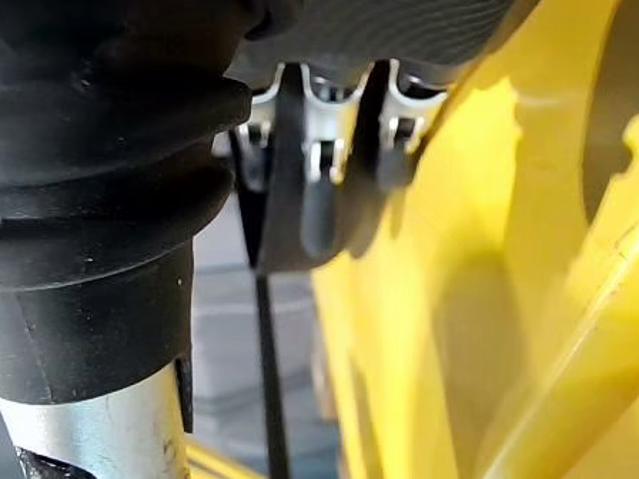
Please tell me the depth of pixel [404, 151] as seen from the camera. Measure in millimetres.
About 156 mm.

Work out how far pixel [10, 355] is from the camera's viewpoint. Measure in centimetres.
Roughly 6.2 cm.

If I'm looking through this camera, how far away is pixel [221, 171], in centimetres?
Close to 7.2 cm.

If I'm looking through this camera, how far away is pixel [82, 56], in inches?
I'd estimate 1.8 in.

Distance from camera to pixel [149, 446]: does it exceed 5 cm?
yes

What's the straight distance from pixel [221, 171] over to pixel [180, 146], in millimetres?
14 mm

